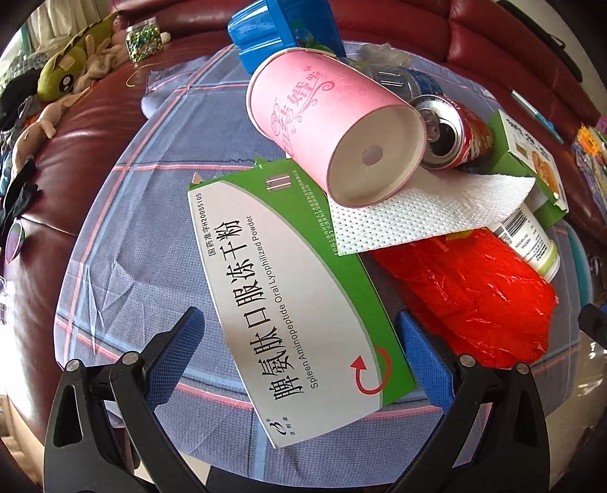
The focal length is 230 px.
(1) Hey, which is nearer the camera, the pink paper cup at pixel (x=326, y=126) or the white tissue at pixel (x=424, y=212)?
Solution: the pink paper cup
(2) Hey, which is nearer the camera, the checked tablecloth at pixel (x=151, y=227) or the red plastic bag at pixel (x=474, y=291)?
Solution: the red plastic bag
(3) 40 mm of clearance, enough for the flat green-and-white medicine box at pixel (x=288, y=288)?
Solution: no
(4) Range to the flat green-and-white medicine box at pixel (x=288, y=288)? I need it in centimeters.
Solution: about 10.2 cm
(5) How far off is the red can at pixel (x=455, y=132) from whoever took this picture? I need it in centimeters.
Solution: about 11.4 cm
